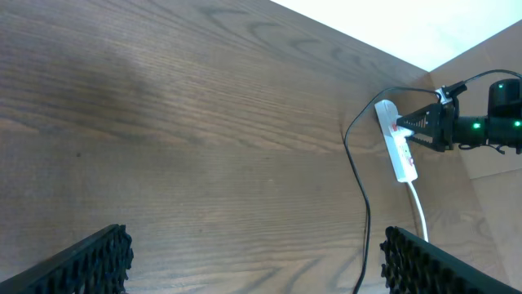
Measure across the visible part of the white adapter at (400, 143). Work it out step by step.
Actual span ≈ 20.2 cm
Edges: (388, 101), (412, 180)
Span in the image = √((412 − 388)² + (180 − 101)²) = 83 px
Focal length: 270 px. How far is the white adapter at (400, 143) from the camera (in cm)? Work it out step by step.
Depth = focal length × actual span ÷ span in the image = 270 × 20.2 ÷ 83 = 65.7 cm
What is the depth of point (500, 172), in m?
0.808
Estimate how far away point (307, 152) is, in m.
0.488
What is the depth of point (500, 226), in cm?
79.8
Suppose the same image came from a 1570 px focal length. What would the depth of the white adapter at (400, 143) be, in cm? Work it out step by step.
Depth = focal length × actual span ÷ span in the image = 1570 × 20.2 ÷ 83 = 382.1 cm
